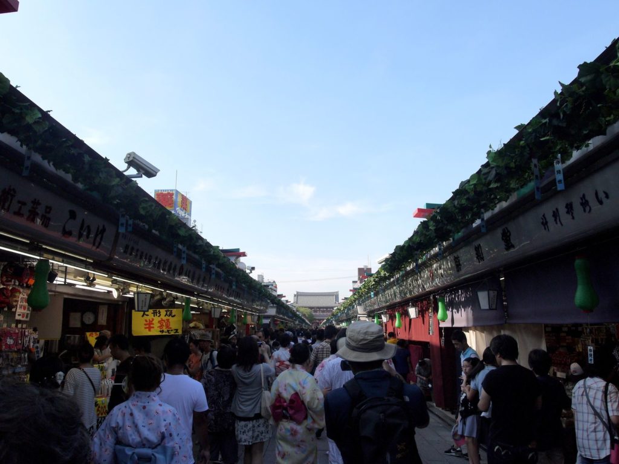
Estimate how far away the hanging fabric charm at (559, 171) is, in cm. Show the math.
Endpoints: (557, 157), (561, 190)
Real span ≈ 31.1 cm
Span in pixels = √((561 - 557)² + (190 - 157)²) = 33 px
Focal length ≈ 460 px
Distance = focal length · real span / span in pixels = 460 · 31.1 / 33 = 433.5 cm
